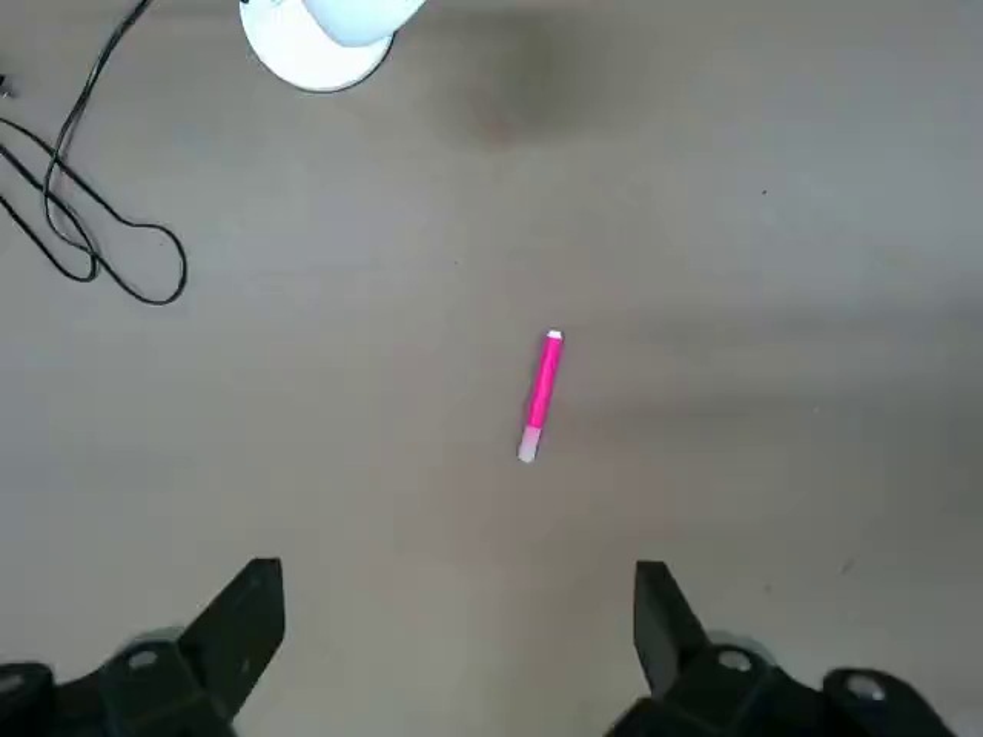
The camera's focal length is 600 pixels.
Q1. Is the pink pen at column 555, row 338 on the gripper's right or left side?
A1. right

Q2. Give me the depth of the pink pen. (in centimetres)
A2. 57.2 centimeters

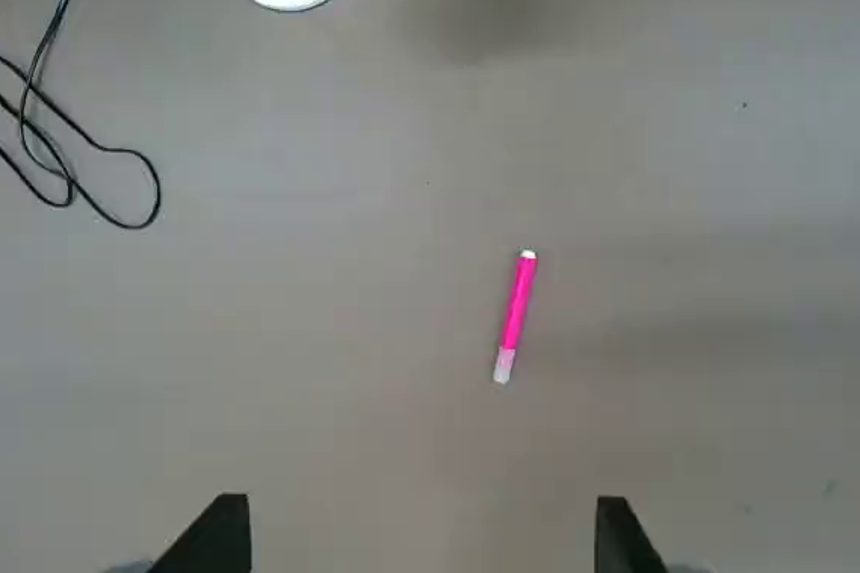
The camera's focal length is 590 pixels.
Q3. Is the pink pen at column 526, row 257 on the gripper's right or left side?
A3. right

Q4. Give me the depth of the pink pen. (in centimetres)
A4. 55.6 centimeters

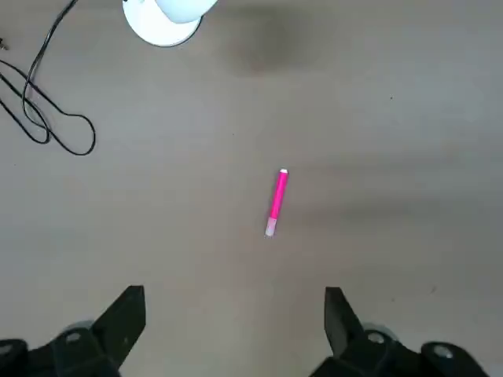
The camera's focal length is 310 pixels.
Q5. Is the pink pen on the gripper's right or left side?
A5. right

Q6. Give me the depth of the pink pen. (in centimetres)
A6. 57.4 centimeters

